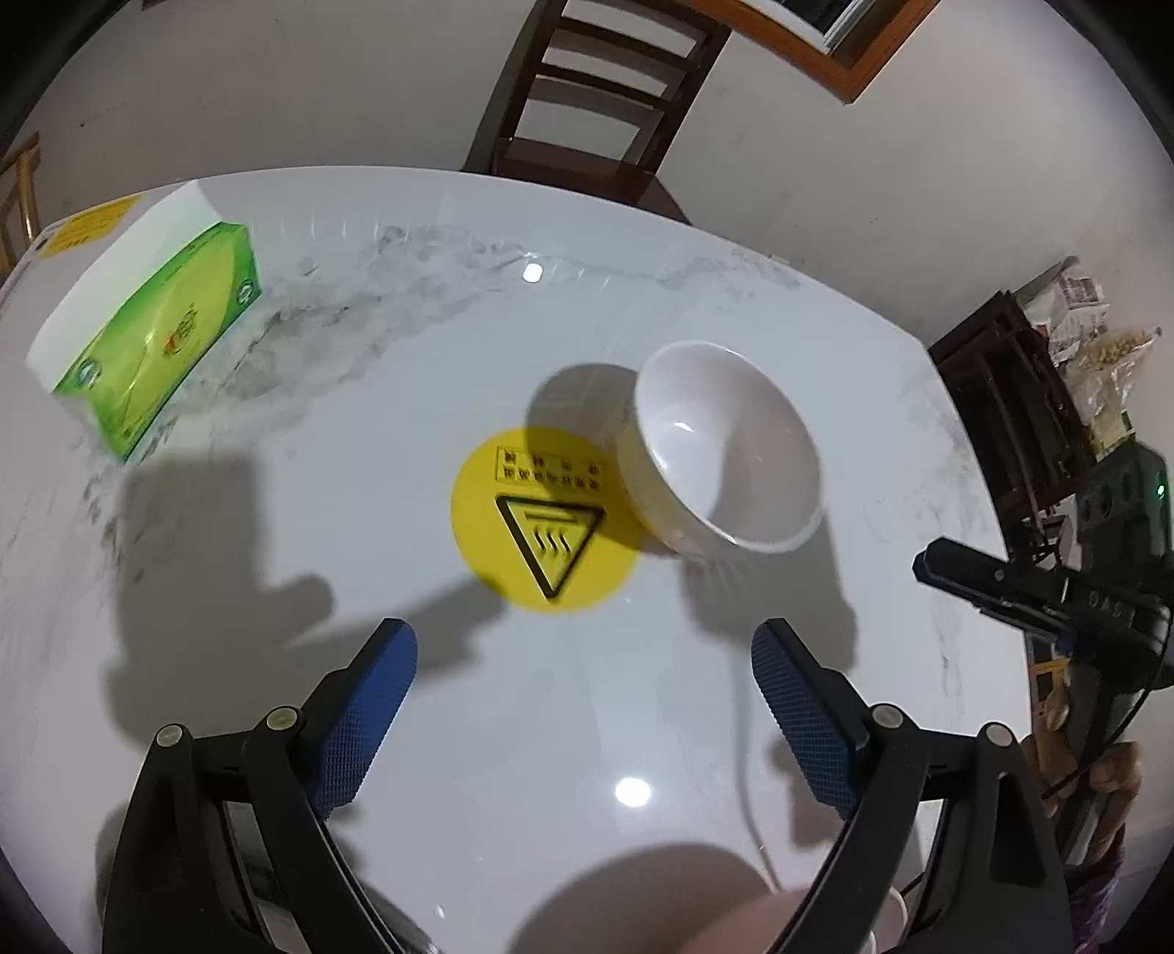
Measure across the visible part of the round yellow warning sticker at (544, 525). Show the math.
Actual size ≈ 9.8 cm
Edge pixels: (506, 432), (579, 608)
Size in pixels = √((579 - 506)² + (608 - 432)²) = 191 px
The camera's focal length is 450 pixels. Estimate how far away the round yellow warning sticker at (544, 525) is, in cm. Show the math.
Distance = focal length × actual size / size in pixels = 450 × 9.8 / 191 = 23.1 cm
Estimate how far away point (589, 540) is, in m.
0.226
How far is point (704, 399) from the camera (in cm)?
25.6
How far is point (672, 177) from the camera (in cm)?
83.1
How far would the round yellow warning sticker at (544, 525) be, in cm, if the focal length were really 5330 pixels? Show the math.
Distance = focal length × actual size / size in pixels = 5330 × 9.8 / 191 = 273.5 cm
